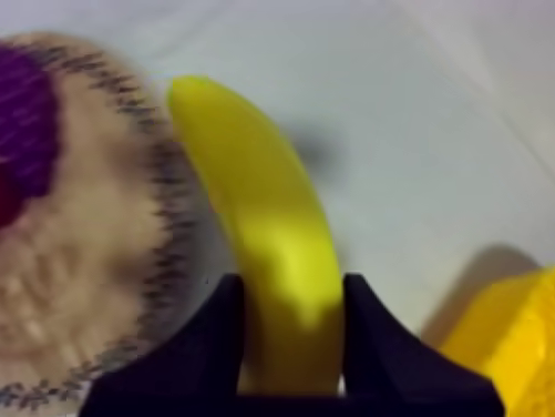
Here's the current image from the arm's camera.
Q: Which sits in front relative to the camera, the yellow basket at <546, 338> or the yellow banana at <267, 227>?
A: Going with the yellow banana.
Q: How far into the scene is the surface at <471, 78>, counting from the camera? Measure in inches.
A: That's 15.2 inches.
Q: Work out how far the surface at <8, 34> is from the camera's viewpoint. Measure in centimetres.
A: It's roughly 29.7 centimetres from the lens.
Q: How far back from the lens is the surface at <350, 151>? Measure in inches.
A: It's 13.7 inches away.
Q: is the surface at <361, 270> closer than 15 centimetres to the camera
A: Nope.
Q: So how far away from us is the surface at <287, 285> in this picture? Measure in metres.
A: Approximately 0.118 metres.
